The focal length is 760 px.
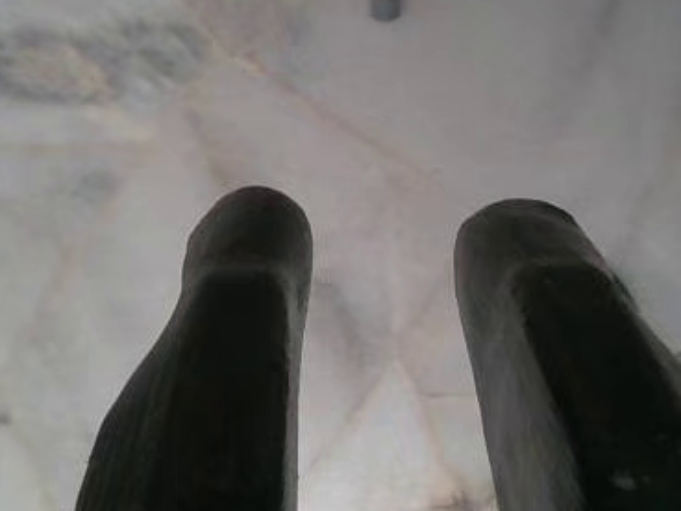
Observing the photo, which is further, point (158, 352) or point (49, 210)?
point (49, 210)

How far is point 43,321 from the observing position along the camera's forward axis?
2.211 feet

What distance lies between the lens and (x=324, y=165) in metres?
0.613

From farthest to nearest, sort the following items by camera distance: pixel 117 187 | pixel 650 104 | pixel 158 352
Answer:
pixel 117 187 > pixel 650 104 > pixel 158 352

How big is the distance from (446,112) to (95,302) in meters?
0.343

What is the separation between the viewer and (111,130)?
0.644 meters

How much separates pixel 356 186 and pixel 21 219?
11.92 inches

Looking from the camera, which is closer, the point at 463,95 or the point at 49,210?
the point at 463,95

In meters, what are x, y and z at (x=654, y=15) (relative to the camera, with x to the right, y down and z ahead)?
(0.238, -0.182, 0.563)

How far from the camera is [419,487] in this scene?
624 mm

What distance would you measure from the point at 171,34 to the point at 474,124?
0.871ft

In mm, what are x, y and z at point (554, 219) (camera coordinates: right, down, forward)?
(26, -5, 94)

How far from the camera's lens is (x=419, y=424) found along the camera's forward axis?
62.0cm

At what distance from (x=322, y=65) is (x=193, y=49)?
11.3cm

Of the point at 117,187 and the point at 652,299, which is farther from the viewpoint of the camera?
the point at 117,187

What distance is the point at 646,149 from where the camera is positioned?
0.571 metres

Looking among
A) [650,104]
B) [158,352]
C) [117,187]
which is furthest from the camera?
[117,187]

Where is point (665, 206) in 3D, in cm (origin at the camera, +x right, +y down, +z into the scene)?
(24.5, -3.8, 57.3)

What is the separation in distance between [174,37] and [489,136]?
0.901 ft

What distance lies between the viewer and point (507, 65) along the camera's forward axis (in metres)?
0.583

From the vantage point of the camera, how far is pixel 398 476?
627 mm

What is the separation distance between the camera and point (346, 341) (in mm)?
624

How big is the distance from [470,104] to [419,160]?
0.060m
